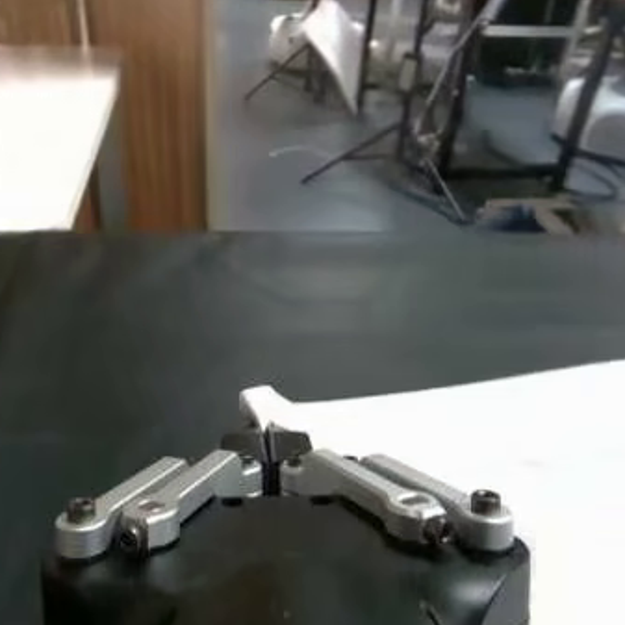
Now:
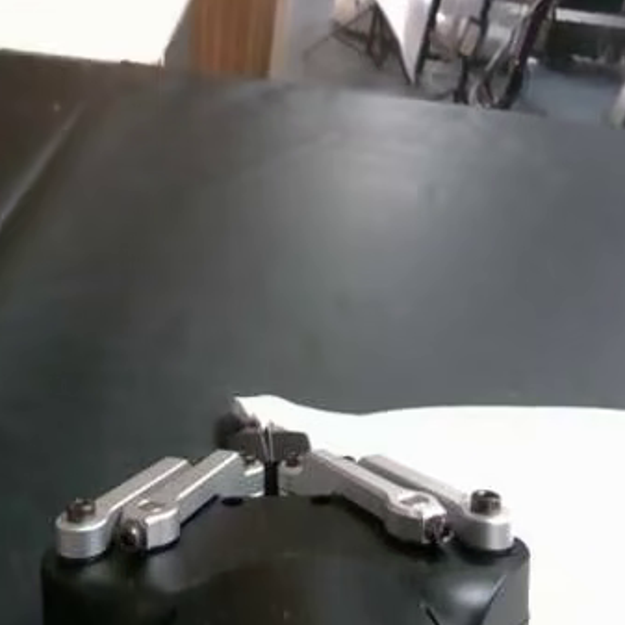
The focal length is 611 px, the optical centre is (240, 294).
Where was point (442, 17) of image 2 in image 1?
[376, 44]
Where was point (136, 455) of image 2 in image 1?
out of view
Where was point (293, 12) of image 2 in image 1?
[229, 55]
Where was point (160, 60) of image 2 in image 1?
[76, 218]
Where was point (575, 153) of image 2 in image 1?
[551, 293]
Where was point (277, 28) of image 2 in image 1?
[208, 123]
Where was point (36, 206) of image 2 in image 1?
out of view
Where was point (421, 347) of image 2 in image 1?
out of view
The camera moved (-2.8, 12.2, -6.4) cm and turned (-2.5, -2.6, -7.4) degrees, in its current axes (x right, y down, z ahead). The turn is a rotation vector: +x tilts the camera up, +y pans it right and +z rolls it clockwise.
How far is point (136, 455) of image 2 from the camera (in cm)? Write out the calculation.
In image 1: out of view, so can't triangulate
Depth by eye ≈ 22.7 cm
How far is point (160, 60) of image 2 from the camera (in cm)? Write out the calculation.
In image 1: (76, 218)
Lens distortion: small
With the camera's turn undone = (76, 218) rotated by (2.5, 2.6, 7.4) degrees = (117, 173)
Disparity in y = 173 − 60 = 113 px
Pixels from centre = 173 − 294 = -121 px
Depth = (focal length × move down − pixels from centre × move ahead) / disparity = (611 × 12.2 − (-121) × (-6.4)) / 113 = (7454.2 − 774.4) / 113 = 6679.8 / 113 = 59.1 cm
